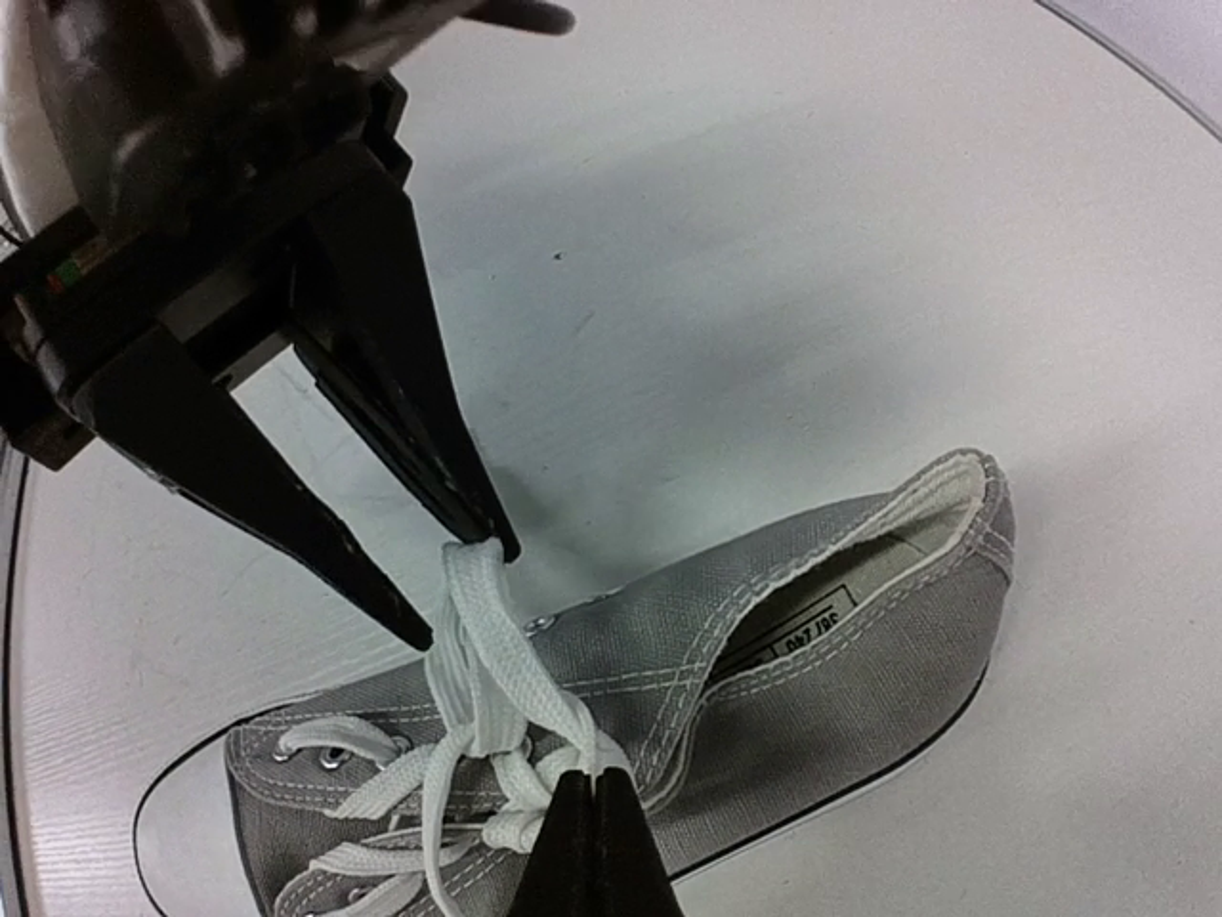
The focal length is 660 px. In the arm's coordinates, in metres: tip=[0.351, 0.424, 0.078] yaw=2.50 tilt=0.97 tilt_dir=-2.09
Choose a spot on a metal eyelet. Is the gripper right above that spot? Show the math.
Metal eyelet: at (333, 759)
Where the gripper would land: (658, 789)
Gap right in the picture ≈ -0.072 m
Gap up in the picture ≈ 0.005 m
Picture right, in the arm's axes = (cos(yaw), sin(yaw)) = (cos(2.50), sin(2.50)) = (-0.801, 0.598)
Picture up, in the arm's axes = (-sin(yaw), cos(yaw)) = (-0.598, -0.801)
Move = gap right · picture right + gap up · picture up = -0.072 · (-0.801, 0.598) + 0.005 · (-0.598, -0.801) = (0.055, -0.047) m
New position = tip + move = (0.351, 0.424) + (0.055, -0.047) = (0.406, 0.377) m
Distance to move = √(0.055² + (-0.047)²) = 0.072 m
Lined up (within 0.02 m)? 0.072 ≥ 0.02, so no
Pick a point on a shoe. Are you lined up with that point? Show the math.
Shoe: at (766, 677)
Where the gripper would land: (658, 789)
Gap right in the picture ≈ 0.028 m
Gap up in the picture ≈ 0.023 m
Picture right, in the arm's axes = (cos(yaw), sin(yaw)) = (cos(2.50), sin(2.50)) = (-0.801, 0.598)
Picture up, in the arm's axes = (-sin(yaw), cos(yaw)) = (-0.598, -0.801)
Move = gap right · picture right + gap up · picture up = 0.028 · (-0.801, 0.598) + 0.023 · (-0.598, -0.801) = (-0.036, -0.002) m
New position = tip + move = (0.351, 0.424) + (-0.036, -0.002) = (0.315, 0.422) m
Distance to move = √((-0.036)² + (-0.002)²) = 0.036 m
Lined up (within 0.02 m)? 0.036 ≥ 0.02, so no
